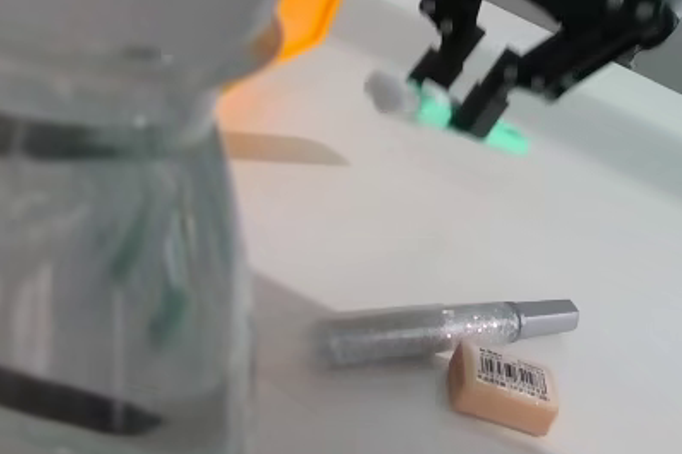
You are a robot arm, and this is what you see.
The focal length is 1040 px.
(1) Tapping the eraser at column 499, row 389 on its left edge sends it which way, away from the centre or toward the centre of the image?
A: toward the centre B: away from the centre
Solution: B
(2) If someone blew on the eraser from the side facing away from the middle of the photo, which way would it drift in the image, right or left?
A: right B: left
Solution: B
